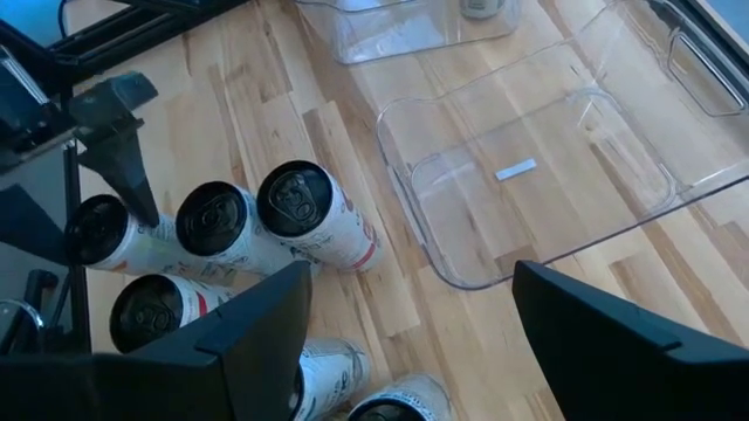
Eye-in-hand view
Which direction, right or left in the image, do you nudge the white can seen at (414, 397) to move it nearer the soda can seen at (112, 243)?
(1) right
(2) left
2
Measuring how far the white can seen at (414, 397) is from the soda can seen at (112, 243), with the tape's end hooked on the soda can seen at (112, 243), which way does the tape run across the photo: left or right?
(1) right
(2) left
1
